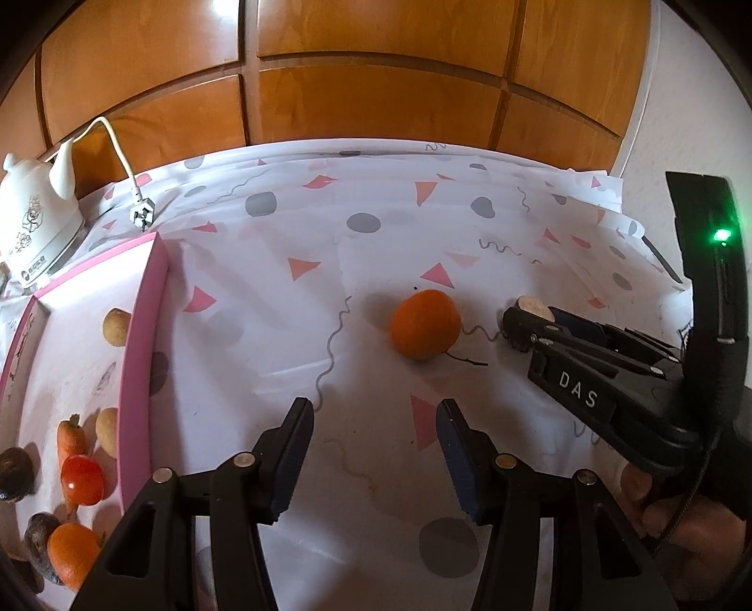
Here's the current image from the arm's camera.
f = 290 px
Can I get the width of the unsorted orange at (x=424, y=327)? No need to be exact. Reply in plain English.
40 mm wide.

